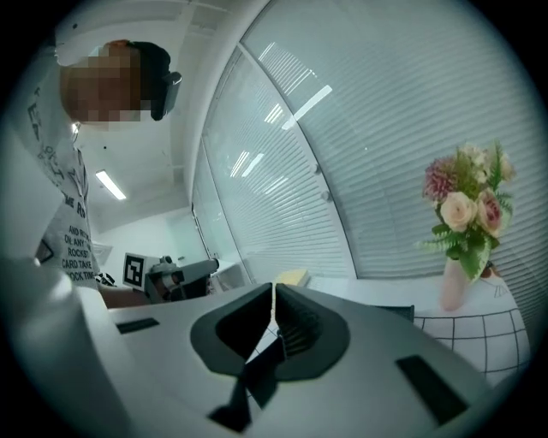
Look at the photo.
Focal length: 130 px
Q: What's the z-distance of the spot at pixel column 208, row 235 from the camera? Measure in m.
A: 2.420 metres
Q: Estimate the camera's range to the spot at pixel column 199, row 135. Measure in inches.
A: 52.6 inches
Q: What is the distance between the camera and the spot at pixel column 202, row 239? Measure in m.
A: 3.648 metres
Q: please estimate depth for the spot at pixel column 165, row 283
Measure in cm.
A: 18.0 centimetres
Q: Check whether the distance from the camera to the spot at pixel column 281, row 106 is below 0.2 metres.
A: no
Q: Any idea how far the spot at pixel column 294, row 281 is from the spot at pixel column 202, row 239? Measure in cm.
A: 392.8 centimetres
